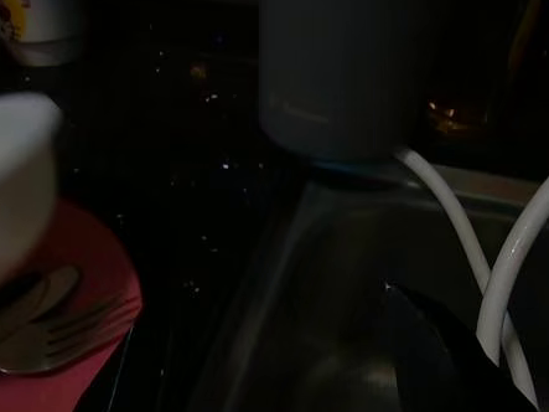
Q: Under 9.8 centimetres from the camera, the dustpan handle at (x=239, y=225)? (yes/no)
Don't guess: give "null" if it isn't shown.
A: null
Q: In this picture, how far from the camera is the surface at (x=421, y=245), in cm? Roughly is fine. Don't use digits.
A: Thirty-five centimetres.
Q: Is the surface at (x=501, y=299) further back in the scene than the surface at (x=347, y=247)? (yes/no)
A: No.
Q: What distance is the white hose at (x=516, y=266) from the camera at, in cm? Roughly is fine. Don't use digits. Don't guess: give "null" if it isn't shown.
A: Twenty-three centimetres.
